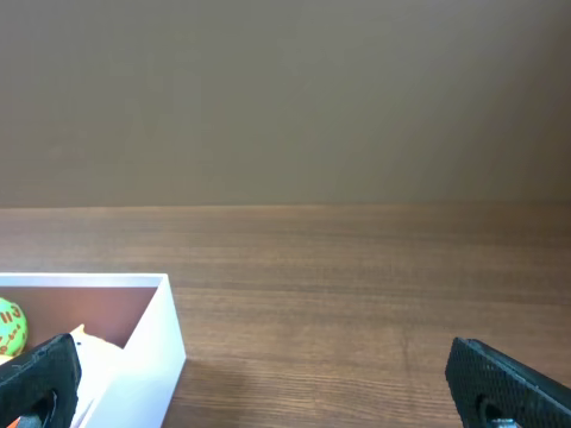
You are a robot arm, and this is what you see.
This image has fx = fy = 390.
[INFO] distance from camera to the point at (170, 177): 64 cm
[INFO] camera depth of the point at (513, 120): 56 cm
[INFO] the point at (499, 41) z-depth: 51 cm
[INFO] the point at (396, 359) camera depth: 34 cm
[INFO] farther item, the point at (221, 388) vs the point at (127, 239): The point at (127, 239)
